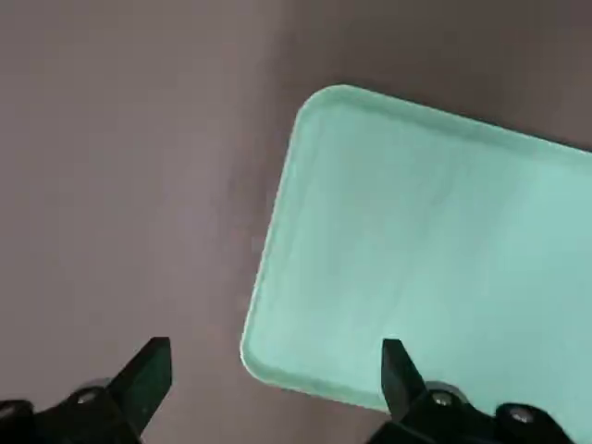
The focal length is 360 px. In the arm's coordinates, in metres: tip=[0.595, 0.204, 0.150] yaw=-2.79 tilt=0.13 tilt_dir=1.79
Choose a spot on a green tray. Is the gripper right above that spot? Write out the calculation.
Green tray: pixel (425, 277)
Spot straight below the gripper: (293, 243)
Error right in the image ≈ 0.110 m
Error up in the image ≈ -0.029 m
Image right, in the arm's axes = (cos(yaw), sin(yaw)) = (cos(-2.79), sin(-2.79)) = (-0.939, -0.344)
Image up, in the arm's axes = (-sin(yaw), cos(yaw)) = (0.344, -0.939)
Move = error right × image right + error up × image up = 0.110 × (-0.939, -0.344) + (-0.029) × (0.344, -0.939) = (-0.113, -0.011) m
Goal = tip + move = (0.595, 0.204) + (-0.113, -0.011) = (0.482, 0.193) m
Distance to move = √((-0.113)² + (-0.011)²) = 0.114 m
Lined up (within 0.02 m)? 0.114 ≥ 0.02, so no
